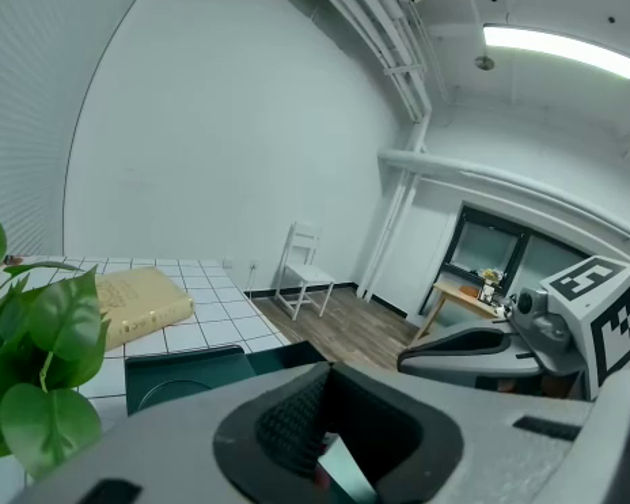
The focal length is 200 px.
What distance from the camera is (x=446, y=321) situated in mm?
2384

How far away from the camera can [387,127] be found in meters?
2.462

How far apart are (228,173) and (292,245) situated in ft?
3.117

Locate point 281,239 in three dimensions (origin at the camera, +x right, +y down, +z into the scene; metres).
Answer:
(-0.329, -0.122, 2.014)

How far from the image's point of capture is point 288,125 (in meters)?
1.592

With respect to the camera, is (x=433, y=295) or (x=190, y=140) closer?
(x=190, y=140)

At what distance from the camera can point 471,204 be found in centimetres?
228.5

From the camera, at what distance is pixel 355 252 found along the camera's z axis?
2961 millimetres

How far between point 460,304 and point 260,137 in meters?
2.335

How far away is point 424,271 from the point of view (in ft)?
8.612

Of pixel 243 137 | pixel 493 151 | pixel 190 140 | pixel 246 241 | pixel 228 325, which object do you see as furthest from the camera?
pixel 493 151

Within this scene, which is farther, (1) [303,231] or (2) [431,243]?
(2) [431,243]

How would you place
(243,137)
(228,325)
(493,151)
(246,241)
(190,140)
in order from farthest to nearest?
(493,151) → (246,241) → (243,137) → (190,140) → (228,325)

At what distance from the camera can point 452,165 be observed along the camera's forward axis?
194.4 cm

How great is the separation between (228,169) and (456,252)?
9.840 feet

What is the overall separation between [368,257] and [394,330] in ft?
3.823

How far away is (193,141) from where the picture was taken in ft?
3.740

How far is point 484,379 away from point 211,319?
434 millimetres

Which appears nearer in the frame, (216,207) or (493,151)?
(216,207)

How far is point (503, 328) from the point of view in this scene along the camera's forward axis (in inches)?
5.28

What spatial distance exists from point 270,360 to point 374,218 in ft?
9.694

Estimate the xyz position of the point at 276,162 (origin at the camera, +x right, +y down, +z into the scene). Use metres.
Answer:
(-0.330, -0.760, 1.663)

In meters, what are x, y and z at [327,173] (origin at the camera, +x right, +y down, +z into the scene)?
(0.131, -0.833, 2.093)
